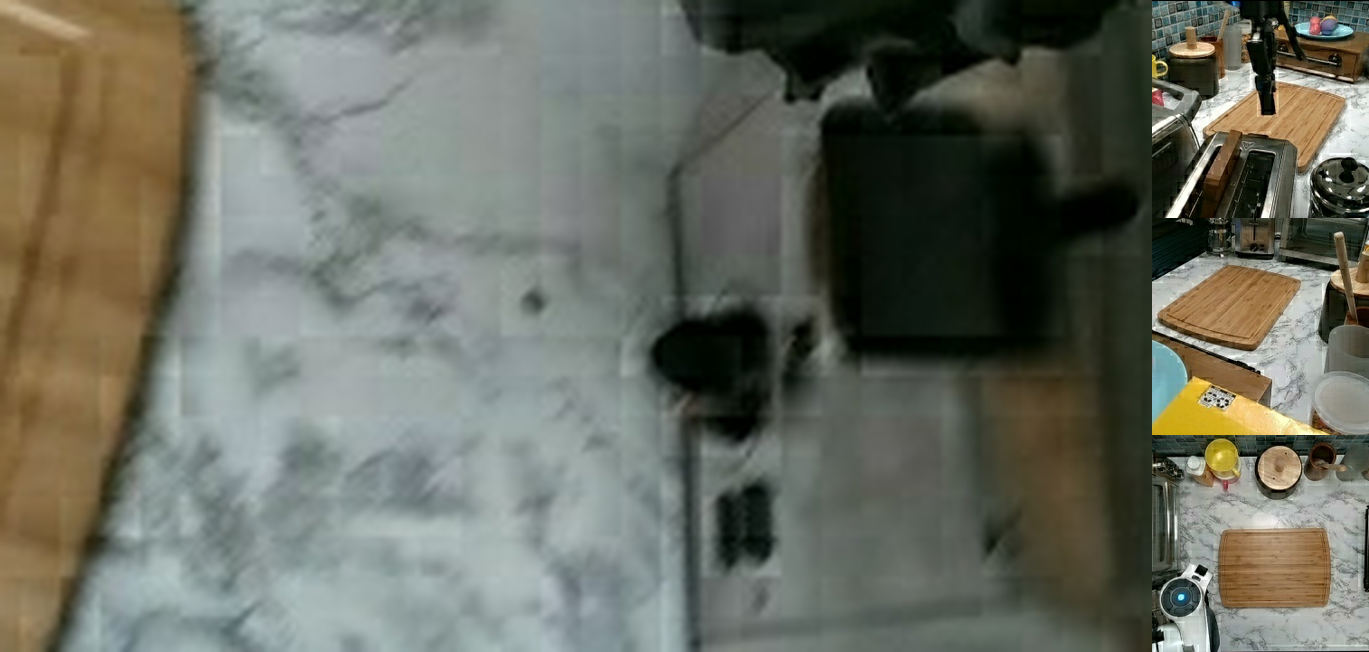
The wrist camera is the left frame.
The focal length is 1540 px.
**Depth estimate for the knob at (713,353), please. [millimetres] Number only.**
312

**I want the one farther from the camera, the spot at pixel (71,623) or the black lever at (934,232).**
spot at pixel (71,623)

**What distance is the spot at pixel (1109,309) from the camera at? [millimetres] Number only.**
219

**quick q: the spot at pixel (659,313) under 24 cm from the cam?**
No

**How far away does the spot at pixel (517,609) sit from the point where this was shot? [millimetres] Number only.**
353

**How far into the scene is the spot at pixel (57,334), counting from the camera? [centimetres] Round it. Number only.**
32

